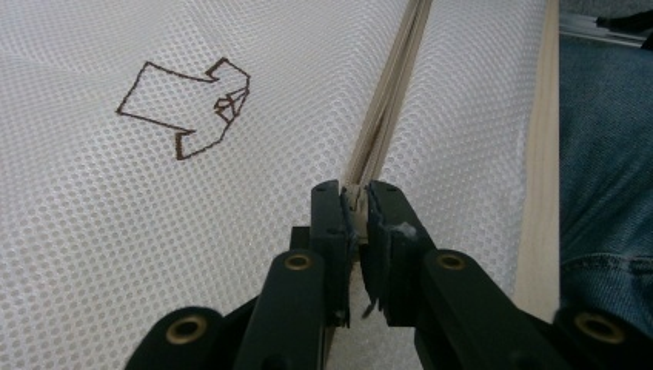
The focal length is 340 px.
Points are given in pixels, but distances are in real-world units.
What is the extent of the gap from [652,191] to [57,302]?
31.2 cm

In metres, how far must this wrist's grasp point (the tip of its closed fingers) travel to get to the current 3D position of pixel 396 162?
0.04

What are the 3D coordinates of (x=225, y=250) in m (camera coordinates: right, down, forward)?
(-0.044, 0.028, 0.144)

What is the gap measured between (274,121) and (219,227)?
58 mm

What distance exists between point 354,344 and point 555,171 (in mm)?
124

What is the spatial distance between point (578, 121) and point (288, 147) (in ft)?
0.62

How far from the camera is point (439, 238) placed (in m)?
0.14

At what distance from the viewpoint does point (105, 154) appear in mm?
161

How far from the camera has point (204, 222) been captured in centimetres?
14.9

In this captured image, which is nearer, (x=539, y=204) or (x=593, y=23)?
(x=539, y=204)

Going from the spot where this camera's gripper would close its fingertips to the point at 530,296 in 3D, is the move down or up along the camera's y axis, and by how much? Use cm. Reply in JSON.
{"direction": "down", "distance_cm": 3.8}

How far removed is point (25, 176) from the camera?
0.16 meters

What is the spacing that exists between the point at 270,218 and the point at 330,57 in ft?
0.31

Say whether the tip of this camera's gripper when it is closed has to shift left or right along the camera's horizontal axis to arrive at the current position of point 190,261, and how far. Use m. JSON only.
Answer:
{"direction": "left", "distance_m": 0.068}

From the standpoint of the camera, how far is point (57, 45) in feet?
0.63

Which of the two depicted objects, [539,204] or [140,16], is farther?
[140,16]

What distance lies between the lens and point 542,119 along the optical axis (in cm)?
16.4

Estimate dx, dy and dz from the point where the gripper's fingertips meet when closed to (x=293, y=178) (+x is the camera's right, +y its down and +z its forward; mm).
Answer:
(-25, -11, 37)

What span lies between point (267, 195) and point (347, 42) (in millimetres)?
100

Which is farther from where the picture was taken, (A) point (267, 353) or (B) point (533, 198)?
(B) point (533, 198)

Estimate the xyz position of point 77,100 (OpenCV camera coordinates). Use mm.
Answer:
(-132, -45, 176)

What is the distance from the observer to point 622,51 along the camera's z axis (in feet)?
0.73

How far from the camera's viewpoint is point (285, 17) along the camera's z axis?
0.654 feet

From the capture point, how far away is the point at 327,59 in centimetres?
18.3

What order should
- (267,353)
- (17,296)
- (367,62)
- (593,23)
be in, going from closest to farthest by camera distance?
1. (267,353)
2. (17,296)
3. (367,62)
4. (593,23)

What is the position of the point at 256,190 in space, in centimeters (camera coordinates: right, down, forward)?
(-3.2, 0.2, 15.3)

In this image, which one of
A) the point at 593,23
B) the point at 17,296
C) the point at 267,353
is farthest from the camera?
the point at 593,23
